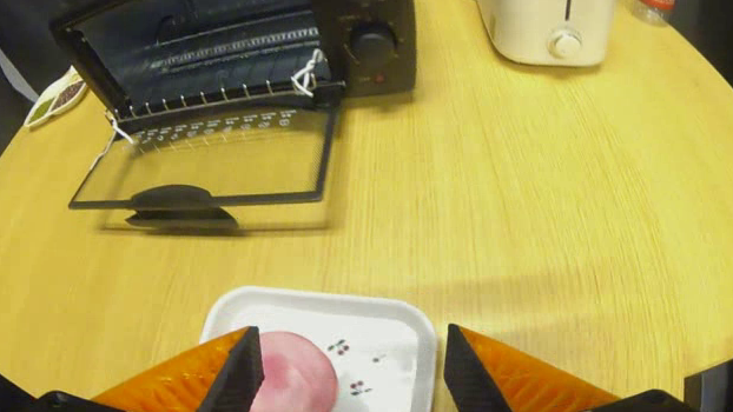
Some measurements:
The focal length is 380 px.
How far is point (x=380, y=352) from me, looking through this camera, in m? 0.205 m
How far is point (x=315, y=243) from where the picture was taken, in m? 0.261 m
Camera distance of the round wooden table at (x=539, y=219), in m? 0.236 m
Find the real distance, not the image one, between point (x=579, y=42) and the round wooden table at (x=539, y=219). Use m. 0.214 m
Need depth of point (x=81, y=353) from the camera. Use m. 0.225 m
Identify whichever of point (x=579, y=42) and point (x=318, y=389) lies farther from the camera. Point (x=579, y=42)
